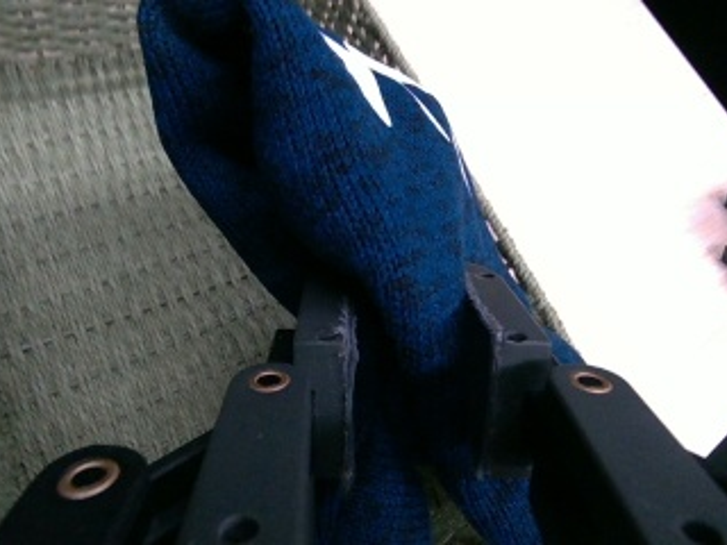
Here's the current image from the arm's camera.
Relative to the camera, the spot at (264, 221) sits at a depth of 104 mm.
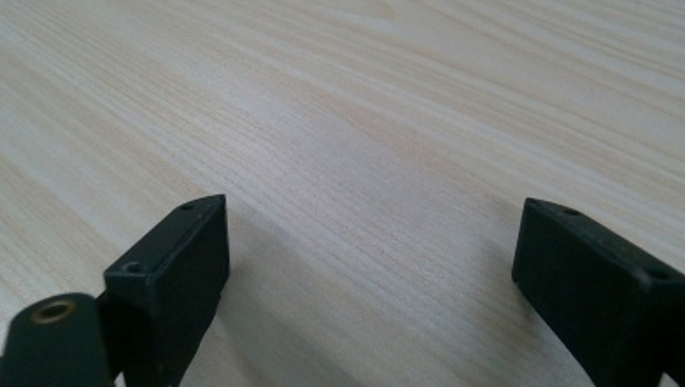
Relative to the camera, the spot at (42, 251) sits at a depth of 107 mm.
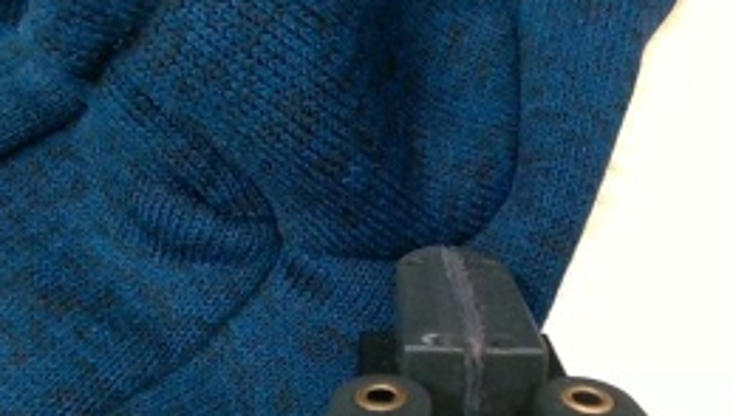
Relative to the camera, the spot at (258, 179) sits at a depth of 133 mm.
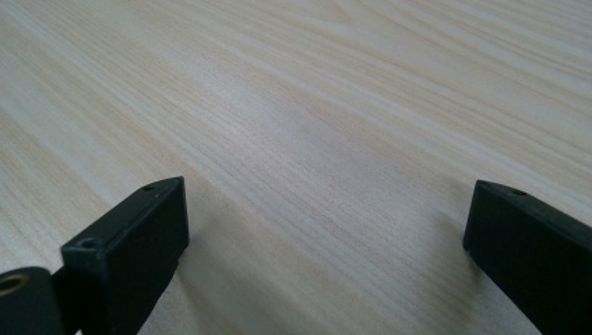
Relative to the camera, the spot at (561, 60) sits at a depth of 135 mm.
